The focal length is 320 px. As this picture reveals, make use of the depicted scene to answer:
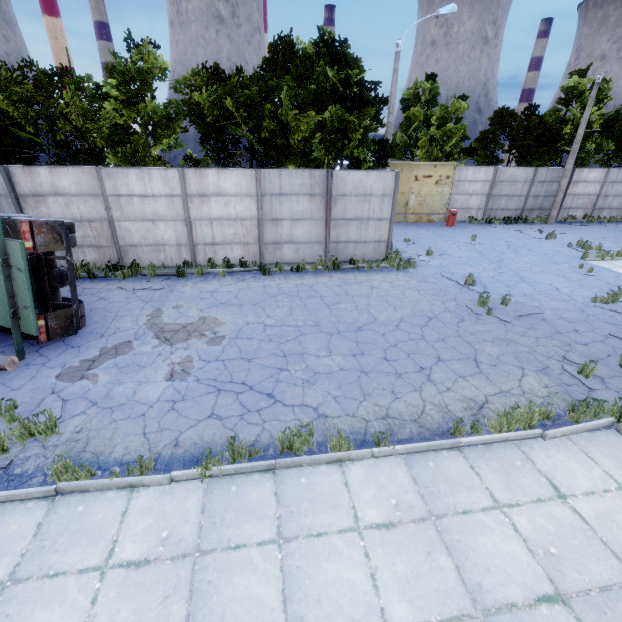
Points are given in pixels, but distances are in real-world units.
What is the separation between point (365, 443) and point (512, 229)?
2160cm

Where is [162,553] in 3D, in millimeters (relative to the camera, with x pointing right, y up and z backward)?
(-1766, -2884, -3823)

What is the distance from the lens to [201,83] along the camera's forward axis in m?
13.7

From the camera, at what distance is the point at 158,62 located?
11.8 metres

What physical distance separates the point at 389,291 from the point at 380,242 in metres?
3.57

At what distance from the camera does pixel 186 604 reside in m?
3.40

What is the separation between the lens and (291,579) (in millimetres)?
3628

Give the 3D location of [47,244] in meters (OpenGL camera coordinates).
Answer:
(-5.94, 1.49, -7.16)

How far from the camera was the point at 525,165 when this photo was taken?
24.6 metres

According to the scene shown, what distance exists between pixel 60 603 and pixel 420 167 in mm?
23933

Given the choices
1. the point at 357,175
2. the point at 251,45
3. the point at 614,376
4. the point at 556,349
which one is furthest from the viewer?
the point at 251,45

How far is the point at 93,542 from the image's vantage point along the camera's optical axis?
3.91 m

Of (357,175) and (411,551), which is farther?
(357,175)

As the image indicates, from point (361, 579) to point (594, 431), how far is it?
196 inches

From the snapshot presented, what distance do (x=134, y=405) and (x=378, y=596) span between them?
4932 millimetres

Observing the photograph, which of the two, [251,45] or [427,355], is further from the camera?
[251,45]

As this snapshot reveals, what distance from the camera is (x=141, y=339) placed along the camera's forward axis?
810 cm

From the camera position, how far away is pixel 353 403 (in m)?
6.20

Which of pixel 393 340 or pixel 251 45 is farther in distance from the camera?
pixel 251 45

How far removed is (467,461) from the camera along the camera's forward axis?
5.09m

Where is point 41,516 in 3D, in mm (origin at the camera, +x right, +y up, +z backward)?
(-3509, -2672, -4165)

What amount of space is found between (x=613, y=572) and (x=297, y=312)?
769 cm

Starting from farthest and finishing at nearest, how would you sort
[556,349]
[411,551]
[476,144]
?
[476,144] → [556,349] → [411,551]
